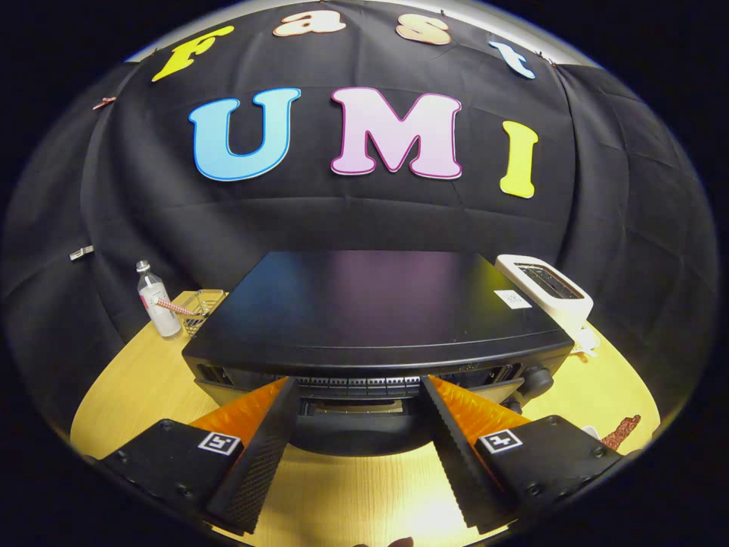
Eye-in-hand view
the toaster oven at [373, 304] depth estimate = 21.3 centimeters
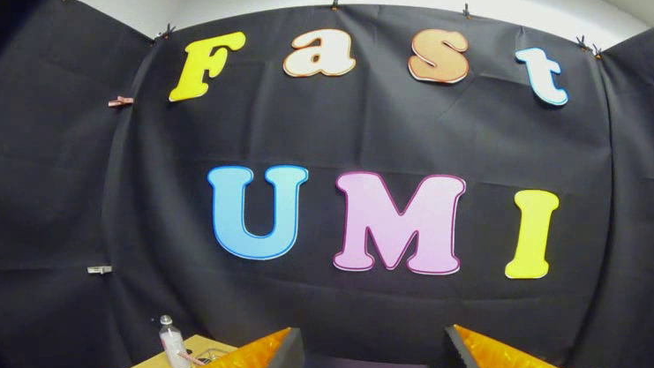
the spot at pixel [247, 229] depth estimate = 87.3 centimeters
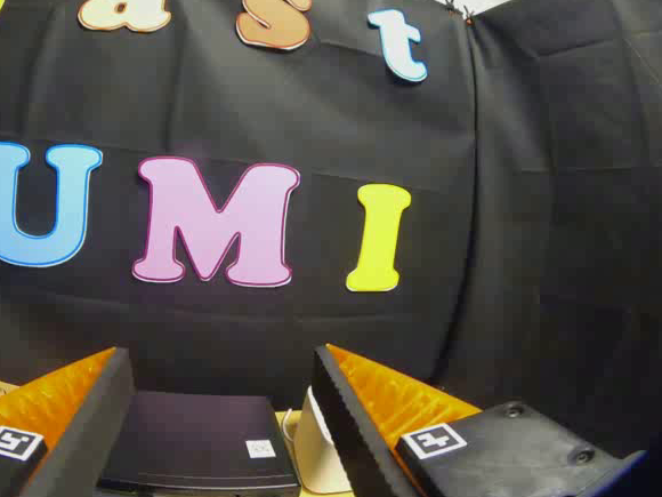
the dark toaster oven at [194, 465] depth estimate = 33.0 centimeters
